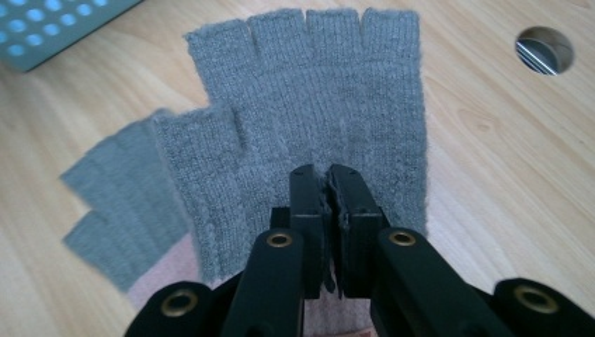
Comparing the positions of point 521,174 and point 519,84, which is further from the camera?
point 519,84

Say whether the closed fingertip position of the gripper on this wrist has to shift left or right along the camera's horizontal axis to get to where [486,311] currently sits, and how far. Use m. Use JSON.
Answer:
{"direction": "right", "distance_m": 0.022}

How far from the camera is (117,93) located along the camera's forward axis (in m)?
0.26

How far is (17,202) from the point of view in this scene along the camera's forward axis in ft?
0.75

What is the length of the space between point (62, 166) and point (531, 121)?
1.237 ft

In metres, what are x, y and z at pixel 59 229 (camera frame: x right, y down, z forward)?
(-0.176, 0.045, 0.224)

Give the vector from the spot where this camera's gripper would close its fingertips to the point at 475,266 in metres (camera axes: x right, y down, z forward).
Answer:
(0.119, 0.064, 0.105)

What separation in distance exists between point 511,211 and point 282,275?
236 mm

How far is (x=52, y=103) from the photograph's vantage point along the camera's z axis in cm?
25.3

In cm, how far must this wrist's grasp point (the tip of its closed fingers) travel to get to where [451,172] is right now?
16.6

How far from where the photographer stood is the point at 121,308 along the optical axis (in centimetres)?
20.9

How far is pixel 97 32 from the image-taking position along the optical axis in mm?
272

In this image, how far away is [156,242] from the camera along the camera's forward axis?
0.684 ft

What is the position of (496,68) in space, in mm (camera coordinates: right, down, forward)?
(171, -86, 261)

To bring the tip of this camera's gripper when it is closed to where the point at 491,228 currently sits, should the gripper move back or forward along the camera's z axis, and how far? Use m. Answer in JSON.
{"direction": "forward", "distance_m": 0.112}

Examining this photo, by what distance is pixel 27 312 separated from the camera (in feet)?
0.68

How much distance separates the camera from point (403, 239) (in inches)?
2.81

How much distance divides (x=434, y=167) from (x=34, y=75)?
0.34 meters

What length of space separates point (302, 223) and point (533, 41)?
1.020ft

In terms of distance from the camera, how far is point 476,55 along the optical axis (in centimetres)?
26.4

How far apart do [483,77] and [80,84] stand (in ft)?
1.13

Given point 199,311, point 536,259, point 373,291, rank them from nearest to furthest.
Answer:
point 199,311, point 373,291, point 536,259

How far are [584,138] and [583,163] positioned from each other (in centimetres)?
2.2

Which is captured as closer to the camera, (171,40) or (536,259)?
(536,259)

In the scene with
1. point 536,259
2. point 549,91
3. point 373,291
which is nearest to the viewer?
point 373,291

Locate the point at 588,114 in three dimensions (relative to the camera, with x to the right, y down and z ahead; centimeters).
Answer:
(23.8, -4.4, 24.8)

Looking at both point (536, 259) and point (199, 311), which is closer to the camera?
point (199, 311)
